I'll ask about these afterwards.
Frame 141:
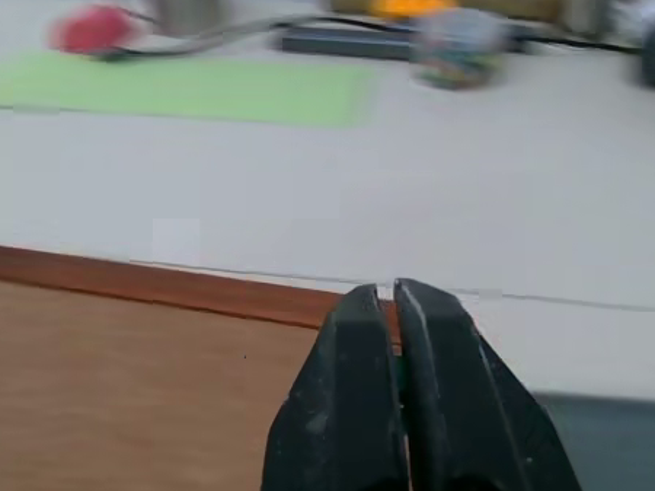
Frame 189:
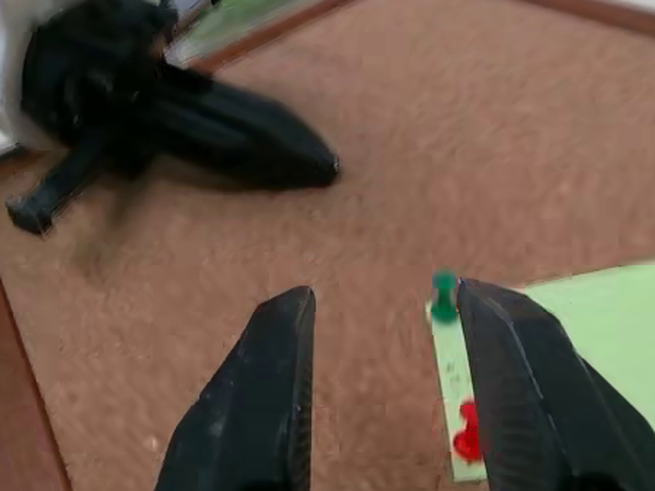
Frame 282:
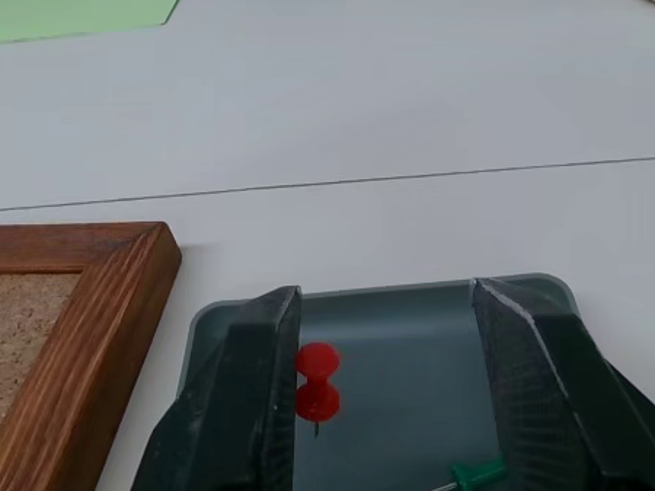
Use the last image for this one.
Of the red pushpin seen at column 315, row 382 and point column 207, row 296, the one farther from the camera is point column 207, row 296.
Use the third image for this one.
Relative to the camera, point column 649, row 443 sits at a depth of 60 millimeters.
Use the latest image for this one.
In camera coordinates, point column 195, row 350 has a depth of 138 millimeters.
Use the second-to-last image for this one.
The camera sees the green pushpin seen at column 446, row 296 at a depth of 156 millimeters.
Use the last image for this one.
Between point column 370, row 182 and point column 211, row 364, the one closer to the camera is point column 211, row 364.
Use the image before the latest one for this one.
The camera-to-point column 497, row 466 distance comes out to 82 millimeters.
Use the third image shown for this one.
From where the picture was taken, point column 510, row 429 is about 78 millimeters away.
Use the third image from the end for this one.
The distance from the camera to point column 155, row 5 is 498 millimeters.
